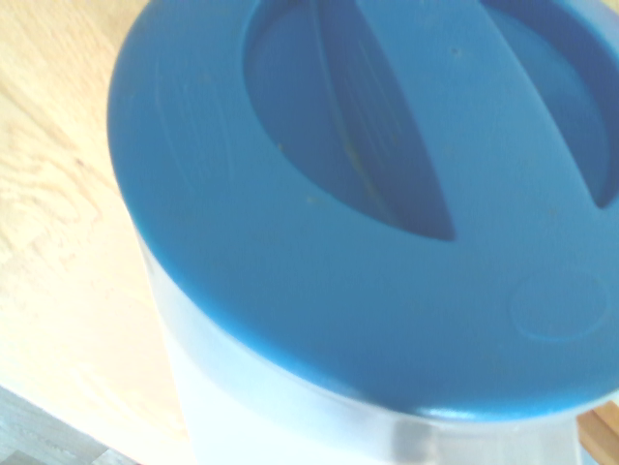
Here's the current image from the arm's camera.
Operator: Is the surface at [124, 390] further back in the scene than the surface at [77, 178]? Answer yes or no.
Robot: yes
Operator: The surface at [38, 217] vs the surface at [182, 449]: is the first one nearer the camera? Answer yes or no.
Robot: yes
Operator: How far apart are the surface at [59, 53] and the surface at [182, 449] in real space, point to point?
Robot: 318 mm
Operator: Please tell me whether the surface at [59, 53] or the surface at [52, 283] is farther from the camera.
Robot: the surface at [52, 283]
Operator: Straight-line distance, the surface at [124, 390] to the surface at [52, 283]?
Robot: 106 mm
